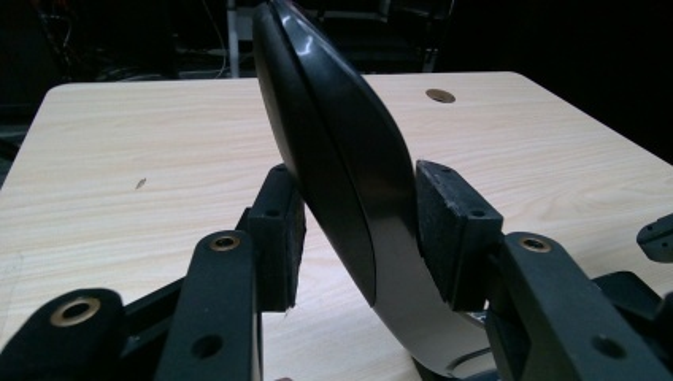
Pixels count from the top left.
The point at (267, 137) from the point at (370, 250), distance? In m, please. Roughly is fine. Just about 0.34 meters.
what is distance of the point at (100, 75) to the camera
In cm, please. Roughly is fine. The point at (100, 75) sits about 156 centimeters away.
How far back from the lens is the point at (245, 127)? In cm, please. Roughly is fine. Roughly 42 centimeters from the viewpoint.
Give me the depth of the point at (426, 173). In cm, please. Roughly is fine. Approximately 10 centimeters.
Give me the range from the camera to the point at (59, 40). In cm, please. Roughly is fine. 148 centimeters or so.
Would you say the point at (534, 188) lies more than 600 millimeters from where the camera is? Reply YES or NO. NO
